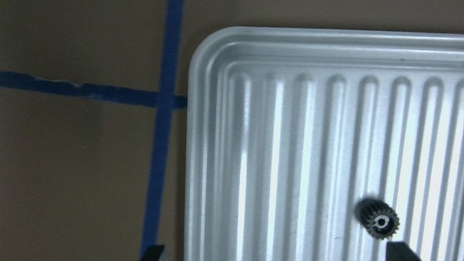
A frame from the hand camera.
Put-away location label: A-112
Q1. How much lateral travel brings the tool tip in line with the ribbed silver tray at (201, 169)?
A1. Left 1.5 inches

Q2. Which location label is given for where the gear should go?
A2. A-112

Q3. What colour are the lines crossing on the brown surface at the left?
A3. Dark blue

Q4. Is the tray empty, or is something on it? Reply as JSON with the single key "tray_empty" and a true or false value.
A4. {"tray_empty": false}

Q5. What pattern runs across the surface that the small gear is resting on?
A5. It has a row of parallel raised ribs.

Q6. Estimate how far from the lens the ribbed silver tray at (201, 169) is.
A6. Around 8.4 inches

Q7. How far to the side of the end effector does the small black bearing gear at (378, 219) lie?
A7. Right 2.7 inches

